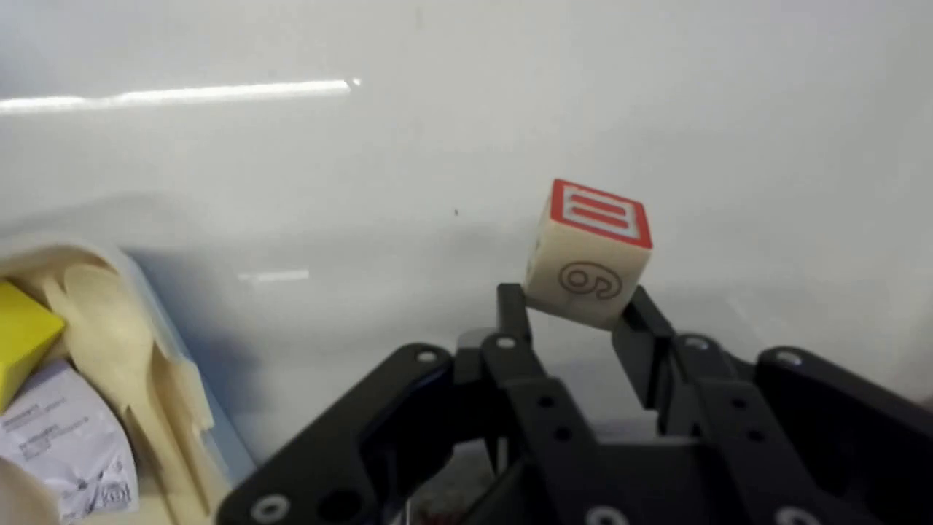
<question>If I'm looking through this camera, how far away is the white square block? Tell me briefly.</question>
<answer>The camera is 14.5 centimetres from the white square block.</answer>
<question>Does the white square block surpass 6 centimetres in width?</question>
<answer>No</answer>
<question>Estimate the distance between the camera and the food pack. Tell me briefly.</question>
<answer>That's 24.5 centimetres.</answer>
